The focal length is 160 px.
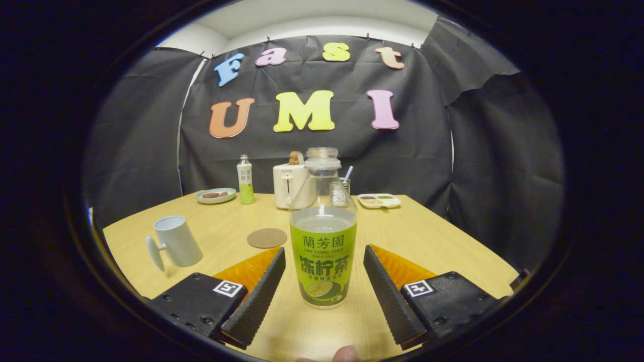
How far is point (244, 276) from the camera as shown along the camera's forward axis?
8.3cm

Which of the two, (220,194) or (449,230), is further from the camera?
(220,194)

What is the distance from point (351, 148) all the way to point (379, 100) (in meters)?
0.347

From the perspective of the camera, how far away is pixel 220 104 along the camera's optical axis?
0.734 m

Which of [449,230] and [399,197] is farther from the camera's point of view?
[399,197]

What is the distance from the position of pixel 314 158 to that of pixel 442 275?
14.1 cm

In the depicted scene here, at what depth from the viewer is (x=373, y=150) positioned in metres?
0.766

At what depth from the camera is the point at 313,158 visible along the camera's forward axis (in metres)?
0.134

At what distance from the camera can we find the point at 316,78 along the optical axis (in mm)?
723

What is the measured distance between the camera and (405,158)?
74.4cm

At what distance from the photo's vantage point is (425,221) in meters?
0.377

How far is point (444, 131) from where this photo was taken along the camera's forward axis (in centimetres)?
67.3

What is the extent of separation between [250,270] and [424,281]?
0.117m

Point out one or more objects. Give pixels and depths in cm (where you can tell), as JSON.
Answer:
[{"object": "small drink bottle", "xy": [244, 179], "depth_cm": 55.8}, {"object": "plain white ceiling", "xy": [321, 6]}, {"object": "divided snack tray", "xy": [380, 200], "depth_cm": 53.8}, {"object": "light wooden table", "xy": [432, 236], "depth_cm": 29.4}, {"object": "white toaster", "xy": [291, 186], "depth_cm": 52.1}]

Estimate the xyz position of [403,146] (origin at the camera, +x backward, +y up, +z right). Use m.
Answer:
(-0.737, 0.219, 0.392)

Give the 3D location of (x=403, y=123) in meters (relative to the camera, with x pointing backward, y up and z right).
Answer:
(-0.721, 0.360, 0.399)

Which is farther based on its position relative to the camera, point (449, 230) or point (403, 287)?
point (449, 230)

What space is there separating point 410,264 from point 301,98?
2.953ft
